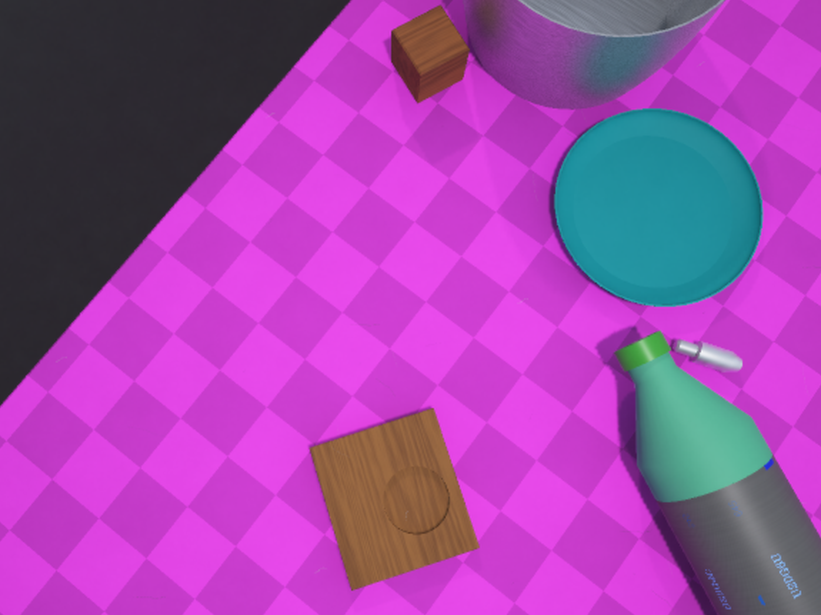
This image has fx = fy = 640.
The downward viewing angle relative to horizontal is 78 deg.
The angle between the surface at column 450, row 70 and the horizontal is 90 deg.
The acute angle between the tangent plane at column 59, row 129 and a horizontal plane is 90 deg.
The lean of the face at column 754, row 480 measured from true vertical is 81 deg.
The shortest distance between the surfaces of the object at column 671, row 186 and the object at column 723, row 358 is 2.1 centimeters.
